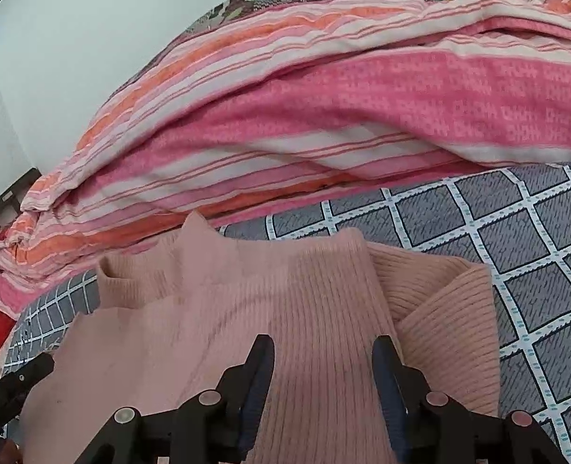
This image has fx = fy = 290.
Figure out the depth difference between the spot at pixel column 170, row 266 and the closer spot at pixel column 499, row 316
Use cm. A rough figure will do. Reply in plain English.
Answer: The depth of the spot at pixel column 170, row 266 minus the depth of the spot at pixel column 499, row 316 comes out to 11 centimeters.
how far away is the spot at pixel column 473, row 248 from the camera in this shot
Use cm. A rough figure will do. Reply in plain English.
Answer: The spot at pixel column 473, row 248 sits 14 centimeters from the camera.
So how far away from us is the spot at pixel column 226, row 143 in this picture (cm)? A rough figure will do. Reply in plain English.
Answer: From where the picture was taken, the spot at pixel column 226, row 143 is about 24 centimeters away.
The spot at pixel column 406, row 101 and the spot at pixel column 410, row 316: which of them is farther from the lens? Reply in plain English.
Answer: Measured from the camera, the farther of the spot at pixel column 406, row 101 and the spot at pixel column 410, row 316 is the spot at pixel column 406, row 101.
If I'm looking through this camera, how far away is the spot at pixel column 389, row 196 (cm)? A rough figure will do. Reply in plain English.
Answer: From where the picture was taken, the spot at pixel column 389, row 196 is about 18 centimeters away.
